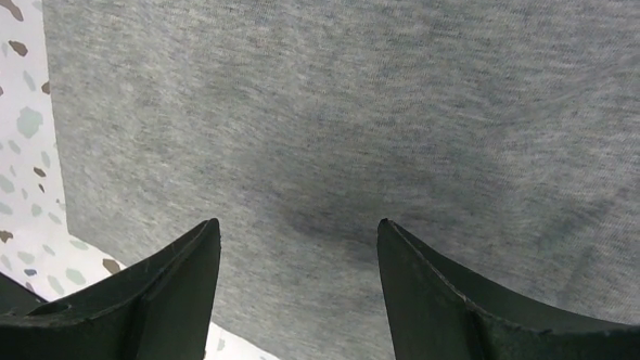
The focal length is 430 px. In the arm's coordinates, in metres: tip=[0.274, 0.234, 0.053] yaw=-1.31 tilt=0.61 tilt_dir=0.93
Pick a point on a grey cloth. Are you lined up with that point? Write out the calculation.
Grey cloth: pixel (298, 77)
Going straight down, the gripper lands at: (313, 211)
Gap right in the picture: about -0.002 m
Gap up in the picture: about 0.051 m
Picture right, in the arm's axes = (cos(yaw), sin(yaw)) = (cos(-1.31), sin(-1.31)) = (0.258, -0.966)
Picture up, in the arm's axes = (-sin(yaw), cos(yaw)) = (0.966, 0.258)
Move = gap right * picture right + gap up * picture up = -0.002 * (0.258, -0.966) + 0.051 * (0.966, 0.258) = (0.049, 0.015) m
New position = tip + move = (0.274, 0.234) + (0.049, 0.015) = (0.323, 0.249) m
Length of the move = sqrt(0.049^2 + 0.015^2) = 0.051 m
Lined up (within 0.02 m)? 0.051 >= 0.02, so no
